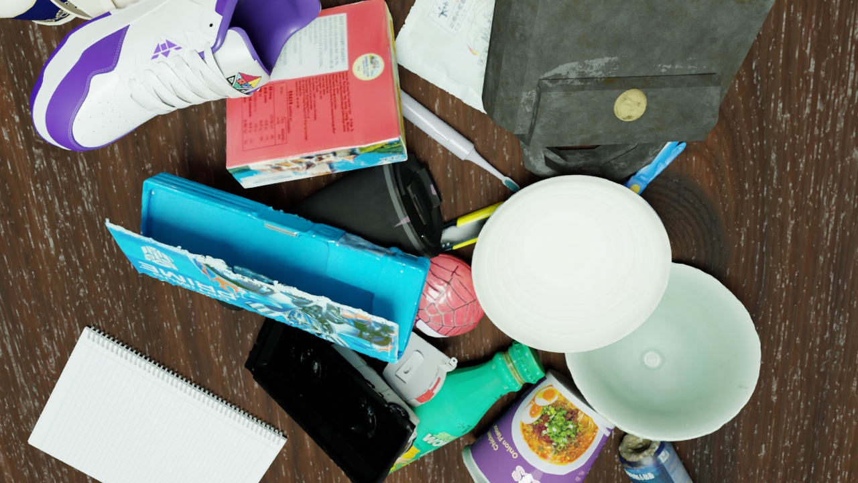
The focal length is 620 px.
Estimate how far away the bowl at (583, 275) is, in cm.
57.8
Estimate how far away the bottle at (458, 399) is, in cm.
63.1
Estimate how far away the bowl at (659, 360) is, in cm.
60.1
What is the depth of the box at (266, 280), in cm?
49.4
